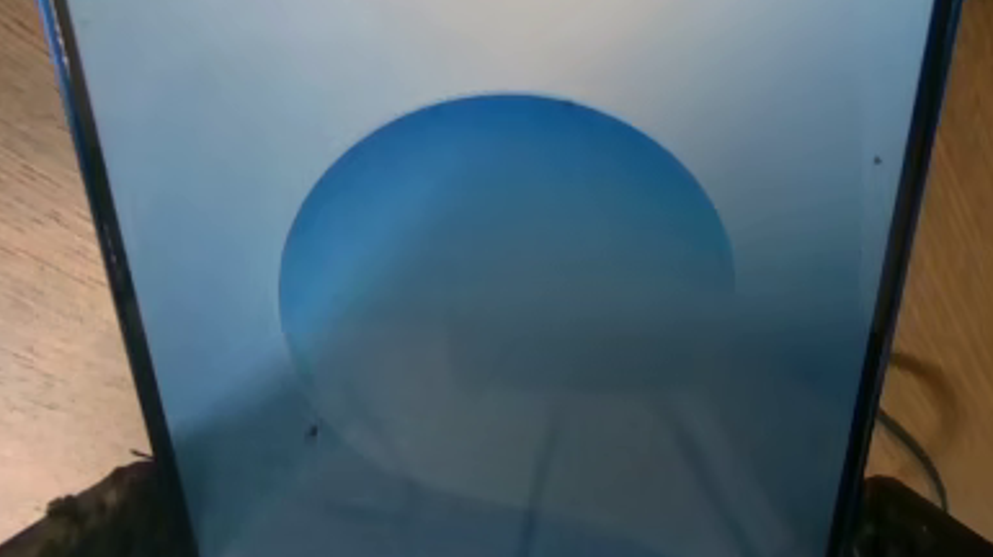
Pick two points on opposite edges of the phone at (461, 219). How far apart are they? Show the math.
Real size ~ 7.6 cm
Edges: (96, 219), (914, 219)
Apparent size = 914 - 96 = 818 px
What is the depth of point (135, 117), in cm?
7.3
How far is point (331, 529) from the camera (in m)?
0.092
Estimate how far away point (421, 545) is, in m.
0.093
